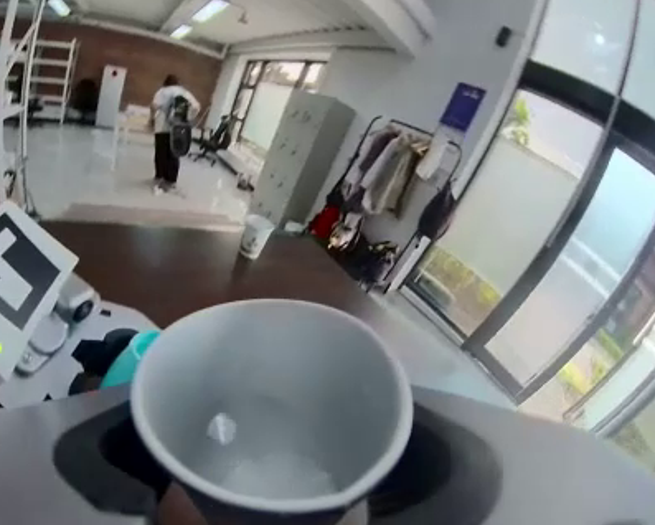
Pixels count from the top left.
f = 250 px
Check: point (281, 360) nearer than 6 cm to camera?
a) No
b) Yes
a
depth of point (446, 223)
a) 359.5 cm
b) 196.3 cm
b
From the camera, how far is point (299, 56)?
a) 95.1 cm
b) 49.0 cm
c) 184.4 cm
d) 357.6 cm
d
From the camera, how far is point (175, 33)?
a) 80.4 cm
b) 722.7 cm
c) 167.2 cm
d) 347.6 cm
d
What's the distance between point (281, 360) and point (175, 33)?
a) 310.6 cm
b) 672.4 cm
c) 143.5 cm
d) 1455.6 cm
b
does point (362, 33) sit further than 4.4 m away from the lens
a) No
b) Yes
a
